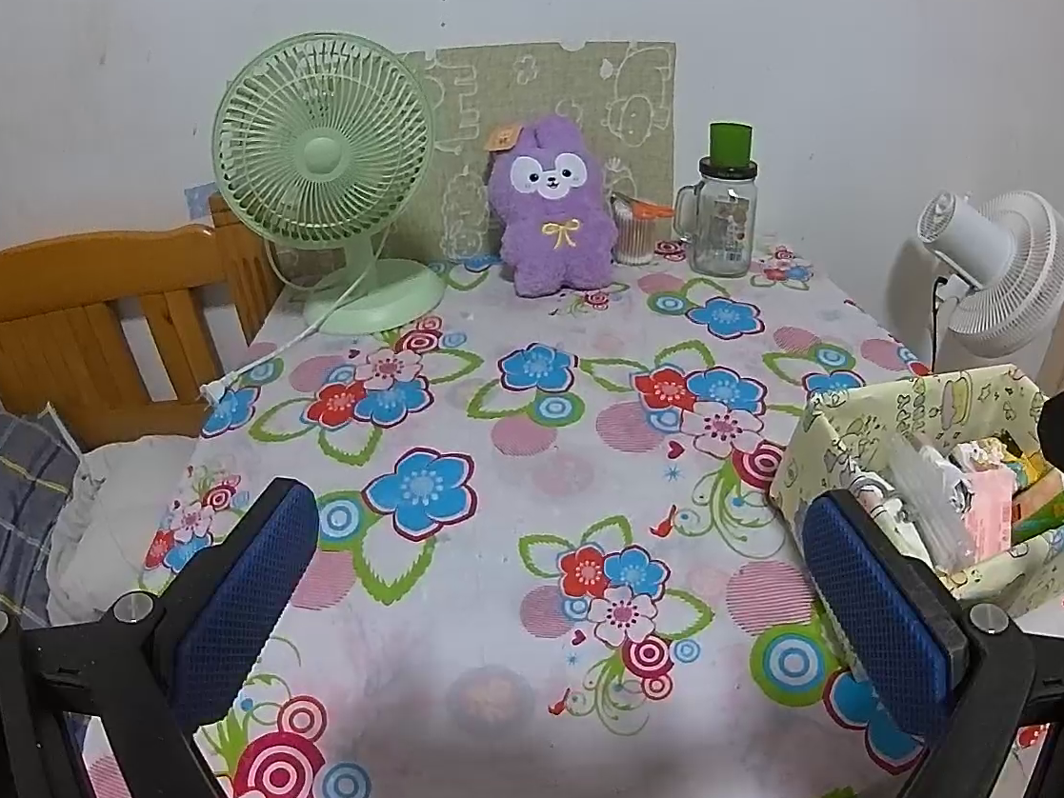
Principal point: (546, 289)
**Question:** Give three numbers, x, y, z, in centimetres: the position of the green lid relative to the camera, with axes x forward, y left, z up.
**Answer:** (65.6, -20.4, 21.2)

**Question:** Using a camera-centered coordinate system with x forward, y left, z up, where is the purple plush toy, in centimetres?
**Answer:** (68.5, 1.0, 16.0)

